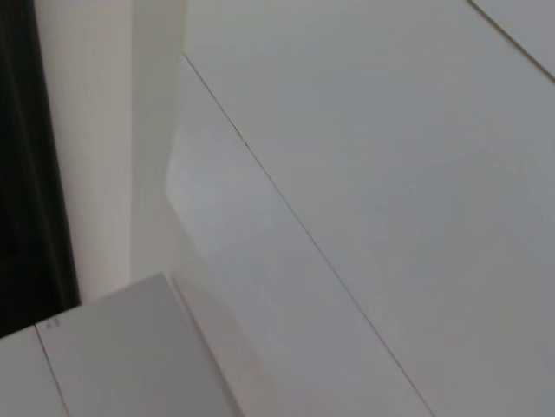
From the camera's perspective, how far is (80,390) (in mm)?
1335

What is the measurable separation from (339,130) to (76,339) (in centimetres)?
111.4

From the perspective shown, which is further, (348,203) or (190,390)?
(190,390)

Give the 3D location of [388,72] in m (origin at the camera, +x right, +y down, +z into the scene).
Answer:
(0.096, -0.125, 0.478)

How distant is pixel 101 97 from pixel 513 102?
1.225 meters

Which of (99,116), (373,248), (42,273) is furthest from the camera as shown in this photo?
(42,273)

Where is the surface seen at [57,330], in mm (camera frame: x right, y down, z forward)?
(-598, 317, 1405)

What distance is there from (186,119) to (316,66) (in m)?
0.421

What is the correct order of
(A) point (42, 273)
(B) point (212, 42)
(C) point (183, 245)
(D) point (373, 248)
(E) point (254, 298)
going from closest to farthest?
(D) point (373, 248) → (B) point (212, 42) → (E) point (254, 298) → (C) point (183, 245) → (A) point (42, 273)

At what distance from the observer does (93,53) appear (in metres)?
1.339

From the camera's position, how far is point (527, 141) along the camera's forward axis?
38.9 cm

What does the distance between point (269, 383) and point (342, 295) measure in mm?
439

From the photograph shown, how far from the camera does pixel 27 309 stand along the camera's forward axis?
150.44 inches

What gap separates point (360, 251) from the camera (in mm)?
613

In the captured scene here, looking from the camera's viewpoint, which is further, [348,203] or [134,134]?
[134,134]

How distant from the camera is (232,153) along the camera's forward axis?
81.4 centimetres

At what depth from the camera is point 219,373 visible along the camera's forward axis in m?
1.393

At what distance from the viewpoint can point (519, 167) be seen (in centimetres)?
40.1

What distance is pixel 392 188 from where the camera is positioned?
1.732 feet

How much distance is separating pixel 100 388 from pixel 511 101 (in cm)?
126.2

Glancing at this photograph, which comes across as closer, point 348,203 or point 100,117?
point 348,203

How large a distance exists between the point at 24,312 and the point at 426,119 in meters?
4.008

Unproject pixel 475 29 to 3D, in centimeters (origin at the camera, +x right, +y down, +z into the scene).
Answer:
(14.2, -13.4, 39.1)
